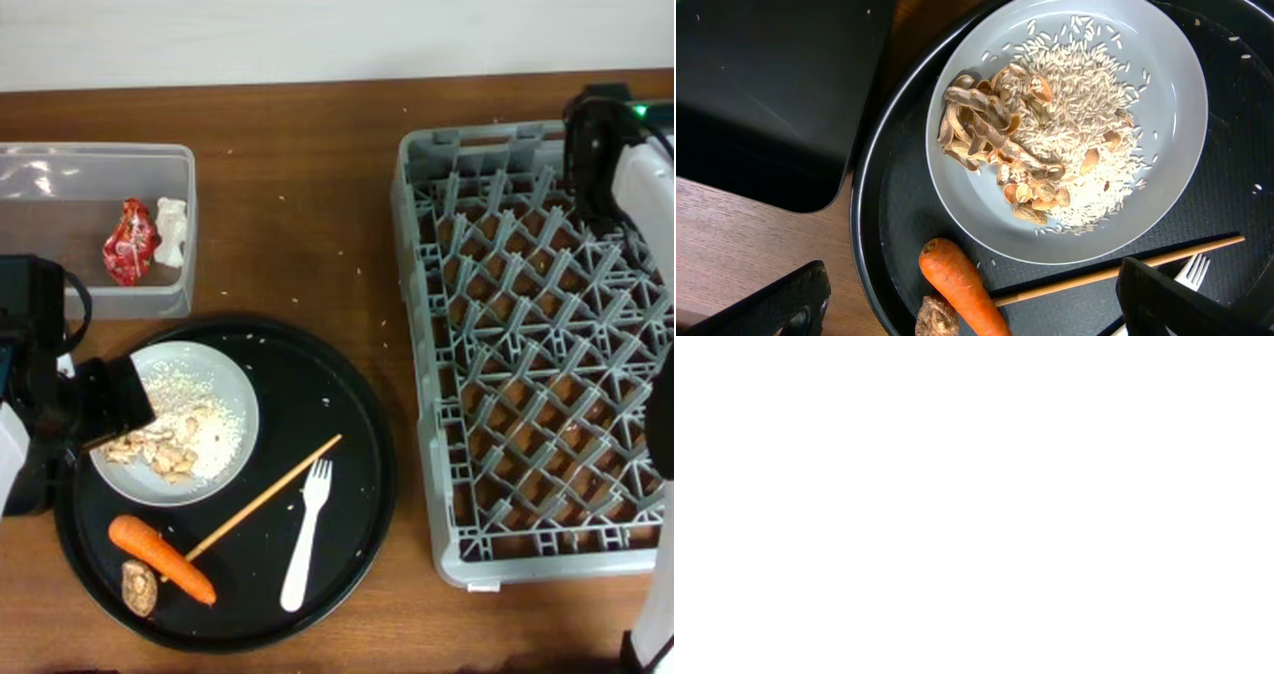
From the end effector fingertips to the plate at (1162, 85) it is 7.6 inches.
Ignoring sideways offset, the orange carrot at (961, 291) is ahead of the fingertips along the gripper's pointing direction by 3.5 inches.
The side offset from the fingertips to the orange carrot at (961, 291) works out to 0.4 inches left.
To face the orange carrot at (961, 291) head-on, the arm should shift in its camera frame down.
